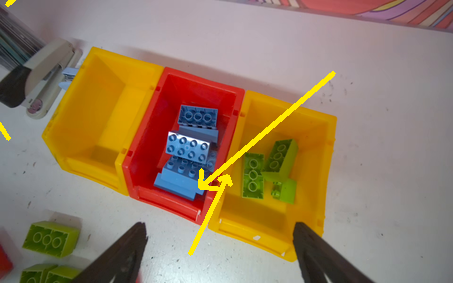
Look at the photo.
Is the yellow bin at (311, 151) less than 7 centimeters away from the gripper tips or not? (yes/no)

no

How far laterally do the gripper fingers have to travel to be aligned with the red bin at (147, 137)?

9.4 centimeters to the left to line up with the red bin at (147, 137).

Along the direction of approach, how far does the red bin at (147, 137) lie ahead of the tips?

13.4 centimeters or so.

